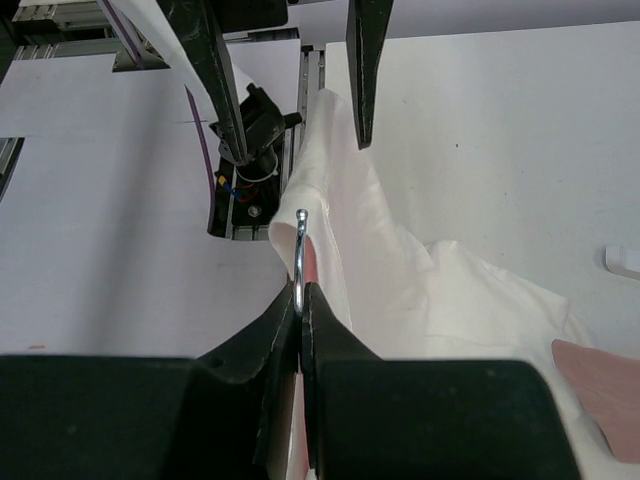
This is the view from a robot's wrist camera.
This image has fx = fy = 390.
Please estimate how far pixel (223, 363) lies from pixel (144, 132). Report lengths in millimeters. Around 707 millimeters.
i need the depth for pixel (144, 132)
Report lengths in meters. Around 0.680 meters.
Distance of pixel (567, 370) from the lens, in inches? Somewhere near 14.8 inches.
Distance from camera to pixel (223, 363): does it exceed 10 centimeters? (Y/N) N.
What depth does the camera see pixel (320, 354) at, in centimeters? Maybe 8.1 centimeters.
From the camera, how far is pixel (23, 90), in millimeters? It's about 759 millimeters away.
